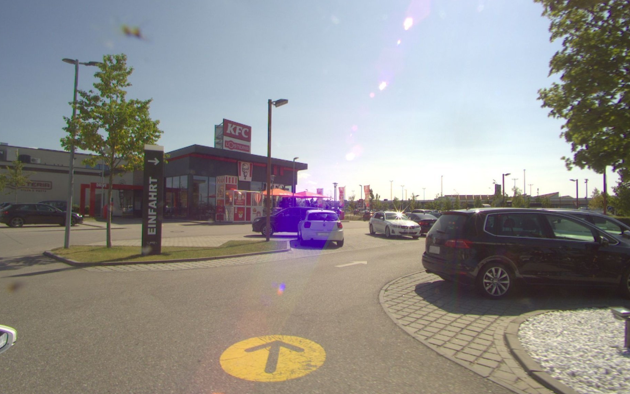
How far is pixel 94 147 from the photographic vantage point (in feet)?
36.1

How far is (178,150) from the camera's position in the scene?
3212cm

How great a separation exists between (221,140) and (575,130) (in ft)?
255

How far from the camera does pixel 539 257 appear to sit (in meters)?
5.74

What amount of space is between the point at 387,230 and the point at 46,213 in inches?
820

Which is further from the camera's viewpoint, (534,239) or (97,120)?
(97,120)

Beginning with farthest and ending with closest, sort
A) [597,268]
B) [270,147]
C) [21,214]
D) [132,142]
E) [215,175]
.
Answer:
[215,175] > [21,214] > [270,147] > [132,142] > [597,268]

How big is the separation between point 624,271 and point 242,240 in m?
12.0

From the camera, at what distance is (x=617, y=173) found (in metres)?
3.26

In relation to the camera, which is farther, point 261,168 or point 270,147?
point 261,168

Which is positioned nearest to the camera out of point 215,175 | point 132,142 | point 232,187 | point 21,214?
point 132,142

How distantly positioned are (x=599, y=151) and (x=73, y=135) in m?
12.5

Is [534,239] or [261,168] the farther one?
[261,168]

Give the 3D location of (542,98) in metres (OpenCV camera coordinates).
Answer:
(2.61, -1.08, 3.87)

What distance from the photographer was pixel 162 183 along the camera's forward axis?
970cm

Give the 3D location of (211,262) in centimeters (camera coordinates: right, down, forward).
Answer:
(-280, 170, 906)

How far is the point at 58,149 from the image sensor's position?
5488 cm

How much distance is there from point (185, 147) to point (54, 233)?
632 inches

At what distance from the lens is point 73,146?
35.5 feet

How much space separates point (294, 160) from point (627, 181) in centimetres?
2973

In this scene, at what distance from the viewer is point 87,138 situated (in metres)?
9.88

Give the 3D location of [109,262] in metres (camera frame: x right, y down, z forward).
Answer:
(-5.11, 1.57, 8.31)

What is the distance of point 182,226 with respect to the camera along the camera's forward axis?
22635mm
